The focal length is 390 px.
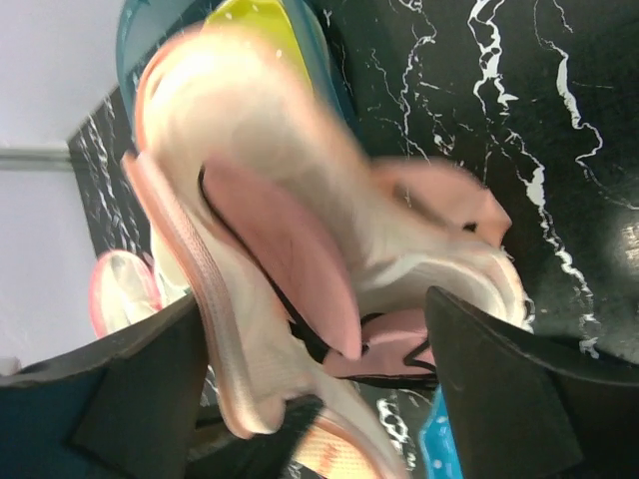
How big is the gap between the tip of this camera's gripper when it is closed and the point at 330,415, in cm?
11.1

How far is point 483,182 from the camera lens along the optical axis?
0.997ft

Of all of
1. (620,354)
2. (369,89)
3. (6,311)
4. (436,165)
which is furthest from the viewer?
(6,311)

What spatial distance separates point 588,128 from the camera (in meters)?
0.260

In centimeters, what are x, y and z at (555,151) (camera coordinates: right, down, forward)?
(16.3, -6.5, 27.3)

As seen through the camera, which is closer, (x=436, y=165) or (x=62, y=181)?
(x=436, y=165)

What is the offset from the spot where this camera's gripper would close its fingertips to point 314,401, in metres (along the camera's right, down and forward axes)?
(-0.004, 0.070, 0.071)

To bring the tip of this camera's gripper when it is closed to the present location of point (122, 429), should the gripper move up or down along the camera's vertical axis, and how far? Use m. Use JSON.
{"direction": "down", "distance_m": 0.019}

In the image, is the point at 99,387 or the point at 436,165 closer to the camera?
the point at 99,387

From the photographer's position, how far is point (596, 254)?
0.873 ft

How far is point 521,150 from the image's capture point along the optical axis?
0.936ft

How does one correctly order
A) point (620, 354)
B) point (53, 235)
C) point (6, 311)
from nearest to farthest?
point (620, 354), point (6, 311), point (53, 235)

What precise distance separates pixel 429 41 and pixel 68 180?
29.51 inches

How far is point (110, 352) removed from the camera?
0.277 feet

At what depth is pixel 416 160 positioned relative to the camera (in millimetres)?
333

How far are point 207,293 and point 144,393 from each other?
0.043 m

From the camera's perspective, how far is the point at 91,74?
1.824 ft

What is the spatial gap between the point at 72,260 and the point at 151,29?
1.586 feet

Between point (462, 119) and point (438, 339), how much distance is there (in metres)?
0.229

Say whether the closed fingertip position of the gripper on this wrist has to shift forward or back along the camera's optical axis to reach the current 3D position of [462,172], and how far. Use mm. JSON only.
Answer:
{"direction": "forward", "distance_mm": 163}

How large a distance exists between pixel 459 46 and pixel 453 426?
28.5cm

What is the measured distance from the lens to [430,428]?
33.5 cm

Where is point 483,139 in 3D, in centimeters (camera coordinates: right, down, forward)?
(12.4, -8.1, 30.0)

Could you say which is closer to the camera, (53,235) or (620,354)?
(620,354)

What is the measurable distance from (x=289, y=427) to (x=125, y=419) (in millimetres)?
149

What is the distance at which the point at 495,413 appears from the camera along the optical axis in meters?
0.090

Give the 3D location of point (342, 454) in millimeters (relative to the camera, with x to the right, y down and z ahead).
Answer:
(12, 125, 230)
